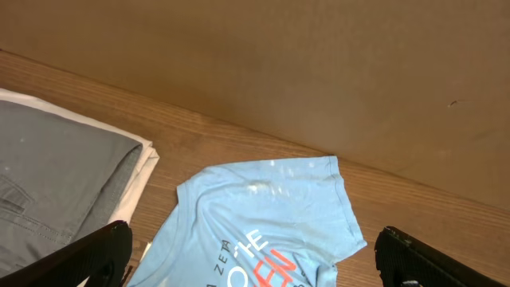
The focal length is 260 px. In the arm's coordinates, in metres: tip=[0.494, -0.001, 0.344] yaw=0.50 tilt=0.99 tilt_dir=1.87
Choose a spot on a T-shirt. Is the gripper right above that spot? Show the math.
T-shirt: pixel (259, 229)
Going straight down, the gripper lands at: (189, 272)
Offset right in the image ≈ 0.108 m
Offset up in the image ≈ 0.068 m
Image right, in the arm's axes = (cos(yaw), sin(yaw)) = (cos(0.50), sin(0.50)) = (0.878, 0.479)
Image up, in the arm's axes = (-sin(yaw), cos(yaw)) = (-0.479, 0.878)
Move = offset right × image right + offset up × image up = 0.108 × (0.878, 0.479) + 0.068 × (-0.479, 0.878) = (0.062, 0.111) m
Goal = tip + move = (0.494, -0.001) + (0.062, 0.111) = (0.556, 0.110) m
Length of the move = √(0.062² + 0.111²) = 0.127 m
Lined up (within 0.02 m)? 0.127 ≥ 0.02, so no
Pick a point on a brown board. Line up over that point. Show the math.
Brown board: pixel (369, 79)
Going straight down, the gripper lands at: (189, 272)
Offset right in the image ≈ 0.191 m
Offset up in the image ≈ 0.226 m
Image right, in the arm's axes = (cos(yaw), sin(yaw)) = (cos(0.50), sin(0.50)) = (0.878, 0.479)
Image up, in the arm's axes = (-sin(yaw), cos(yaw)) = (-0.479, 0.878)
Move = offset right × image right + offset up × image up = 0.191 × (0.878, 0.479) + 0.226 × (-0.479, 0.878) = (0.059, 0.290) m
Goal = tip + move = (0.494, -0.001) + (0.059, 0.290) = (0.553, 0.289) m
Length of the move = √(0.059² + 0.290²) = 0.296 m
Lined up before the move (within 0.02 m)? 0.296 ≥ 0.02, so no
